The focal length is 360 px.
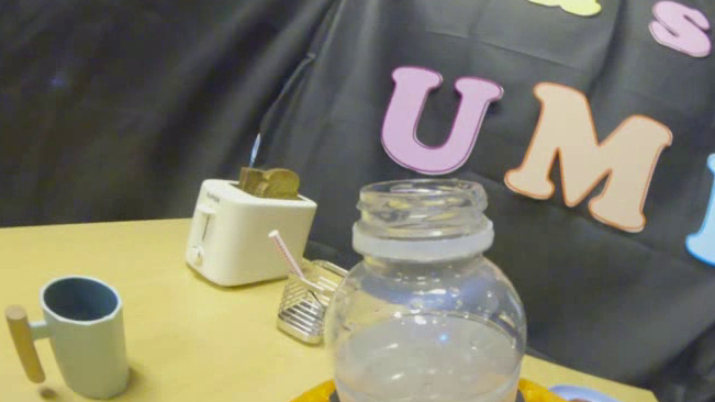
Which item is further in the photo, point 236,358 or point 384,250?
point 236,358

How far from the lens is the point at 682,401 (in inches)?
18.47

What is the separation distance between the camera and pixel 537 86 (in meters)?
0.791

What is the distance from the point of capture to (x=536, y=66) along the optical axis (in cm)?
79.8

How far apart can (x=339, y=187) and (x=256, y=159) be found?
0.453m

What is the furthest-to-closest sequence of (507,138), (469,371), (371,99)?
(371,99)
(507,138)
(469,371)

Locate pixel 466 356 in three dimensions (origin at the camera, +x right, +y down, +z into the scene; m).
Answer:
(0.027, 0.047, 0.083)

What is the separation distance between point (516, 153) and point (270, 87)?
0.924 m

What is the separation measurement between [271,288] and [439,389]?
23.99 inches

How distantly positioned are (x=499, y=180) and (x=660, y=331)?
1.930ft

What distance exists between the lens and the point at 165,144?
1053 mm

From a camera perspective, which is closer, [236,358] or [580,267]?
[236,358]

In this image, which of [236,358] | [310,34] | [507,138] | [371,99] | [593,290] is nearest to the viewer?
[236,358]

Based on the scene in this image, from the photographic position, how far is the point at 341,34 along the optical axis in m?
1.210

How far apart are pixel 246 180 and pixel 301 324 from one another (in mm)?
335

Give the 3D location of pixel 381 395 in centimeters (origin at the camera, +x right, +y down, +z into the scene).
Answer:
(0.4, 6.1, 8.5)

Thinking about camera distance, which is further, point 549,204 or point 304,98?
point 304,98

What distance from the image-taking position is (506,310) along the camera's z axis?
3.61 inches

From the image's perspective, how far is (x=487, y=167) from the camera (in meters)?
0.847

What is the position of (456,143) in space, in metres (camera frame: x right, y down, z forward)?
(0.250, -0.176, 0.901)

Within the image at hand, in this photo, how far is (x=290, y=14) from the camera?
1.156 meters

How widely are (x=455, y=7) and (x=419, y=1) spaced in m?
0.145

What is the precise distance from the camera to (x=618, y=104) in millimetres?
676
